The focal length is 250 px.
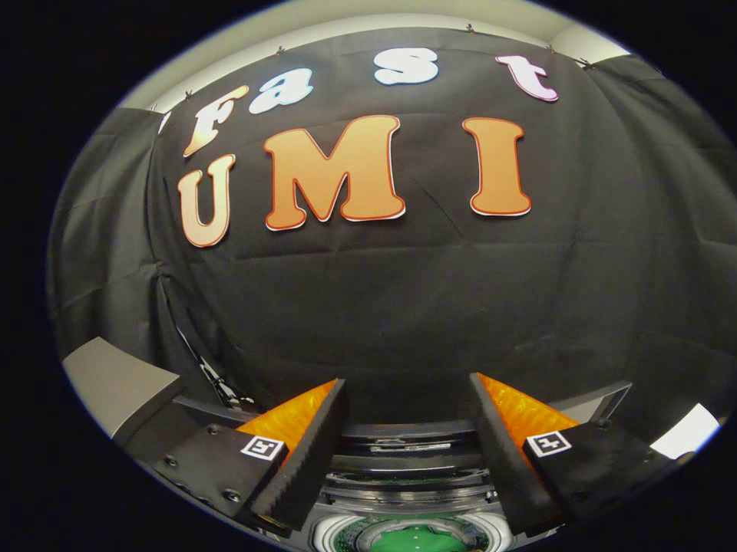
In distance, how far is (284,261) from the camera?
2.285 feet

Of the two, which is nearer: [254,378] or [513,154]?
[513,154]

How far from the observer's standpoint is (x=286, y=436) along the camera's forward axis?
0.264ft

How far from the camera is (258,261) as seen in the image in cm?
71.1

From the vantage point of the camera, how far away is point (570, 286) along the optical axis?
1.864 feet

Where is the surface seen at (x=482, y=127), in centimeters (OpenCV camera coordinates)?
(29.2, -48.4, 51.3)

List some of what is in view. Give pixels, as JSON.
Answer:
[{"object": "grey slanted panel", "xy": [113, 380]}]

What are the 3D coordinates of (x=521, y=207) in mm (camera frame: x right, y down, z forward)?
(405, -220, 552)

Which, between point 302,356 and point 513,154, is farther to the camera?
point 302,356

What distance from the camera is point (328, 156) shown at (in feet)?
1.985

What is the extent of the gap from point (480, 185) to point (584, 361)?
0.789 metres

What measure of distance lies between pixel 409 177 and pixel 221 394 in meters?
1.262

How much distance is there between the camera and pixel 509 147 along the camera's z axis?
1.685 ft

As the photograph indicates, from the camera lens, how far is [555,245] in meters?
0.555

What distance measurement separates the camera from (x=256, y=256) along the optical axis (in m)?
0.708

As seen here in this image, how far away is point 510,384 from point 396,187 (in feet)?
2.701

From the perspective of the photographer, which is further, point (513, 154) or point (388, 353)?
point (388, 353)

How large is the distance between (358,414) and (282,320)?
50.5cm
